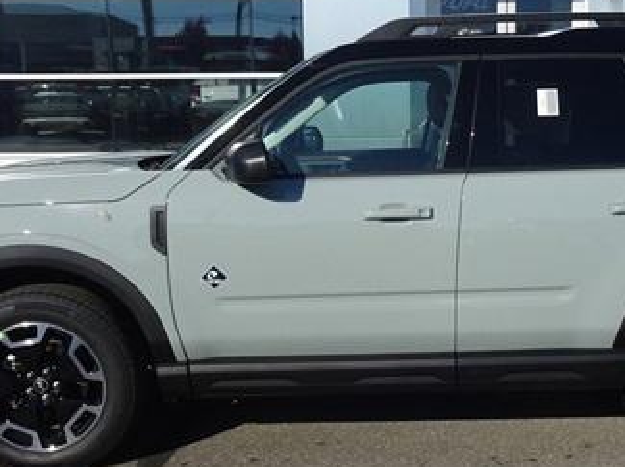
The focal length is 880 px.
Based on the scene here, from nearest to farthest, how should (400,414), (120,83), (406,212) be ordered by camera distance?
1. (406,212)
2. (400,414)
3. (120,83)

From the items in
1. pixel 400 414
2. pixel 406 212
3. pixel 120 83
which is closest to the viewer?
pixel 406 212

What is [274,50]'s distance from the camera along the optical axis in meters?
13.0

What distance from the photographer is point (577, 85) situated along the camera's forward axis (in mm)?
3830

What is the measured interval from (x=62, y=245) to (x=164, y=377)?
711mm

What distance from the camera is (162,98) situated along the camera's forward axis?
13.2 metres

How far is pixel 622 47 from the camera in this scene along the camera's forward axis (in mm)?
3868

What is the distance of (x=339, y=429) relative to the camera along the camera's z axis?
14.3 ft

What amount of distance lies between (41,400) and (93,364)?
0.28 metres

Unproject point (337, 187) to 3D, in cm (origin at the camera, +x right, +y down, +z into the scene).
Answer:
(11, -20, 377)

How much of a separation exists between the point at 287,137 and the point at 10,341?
58.2 inches

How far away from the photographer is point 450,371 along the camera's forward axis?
3829 mm

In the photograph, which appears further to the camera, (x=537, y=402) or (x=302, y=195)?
(x=537, y=402)

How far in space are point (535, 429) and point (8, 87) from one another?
1128 cm

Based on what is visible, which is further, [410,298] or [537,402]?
[537,402]

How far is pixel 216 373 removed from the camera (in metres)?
3.91

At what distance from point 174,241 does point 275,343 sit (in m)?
0.61

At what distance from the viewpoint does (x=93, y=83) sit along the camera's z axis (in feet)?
43.8

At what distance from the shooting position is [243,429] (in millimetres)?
4453

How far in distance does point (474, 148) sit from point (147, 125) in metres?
10.1

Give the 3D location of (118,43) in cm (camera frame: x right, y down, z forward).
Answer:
(-277, -275, 1323)

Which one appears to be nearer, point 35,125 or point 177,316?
point 177,316

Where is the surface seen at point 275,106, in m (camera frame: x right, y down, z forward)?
(-0.15, -0.55, 3.88)
